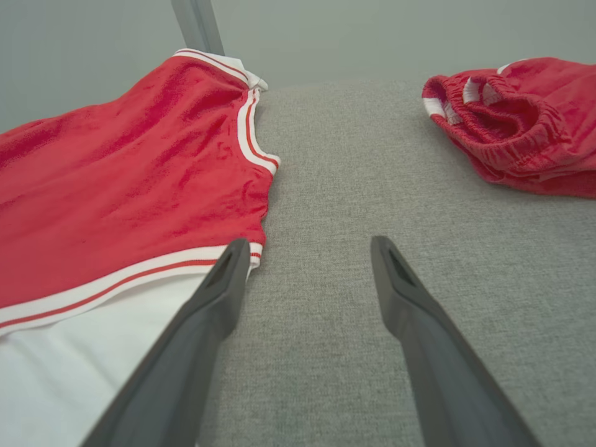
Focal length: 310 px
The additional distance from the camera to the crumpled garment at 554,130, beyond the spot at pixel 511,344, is 2.3 cm.
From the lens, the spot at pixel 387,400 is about 12.5 cm away.
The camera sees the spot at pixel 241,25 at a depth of 62.3 cm.
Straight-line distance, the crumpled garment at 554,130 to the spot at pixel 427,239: 8.6 cm.
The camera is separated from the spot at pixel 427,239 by 17.4 cm.
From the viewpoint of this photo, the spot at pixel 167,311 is 15.9 cm away.
